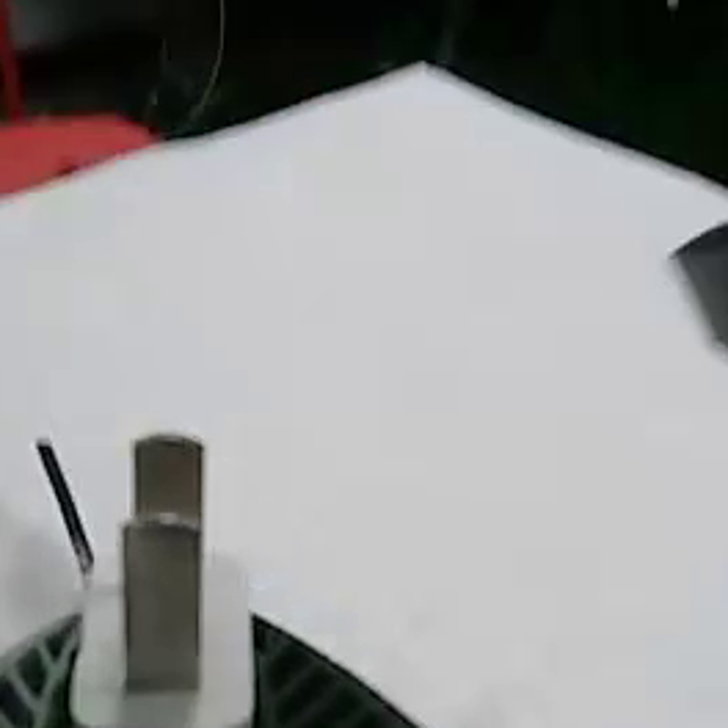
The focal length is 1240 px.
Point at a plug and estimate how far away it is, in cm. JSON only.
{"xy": [164, 663], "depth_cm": 10.9}
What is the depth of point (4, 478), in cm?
37.1
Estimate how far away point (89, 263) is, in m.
0.479
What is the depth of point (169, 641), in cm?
10.8
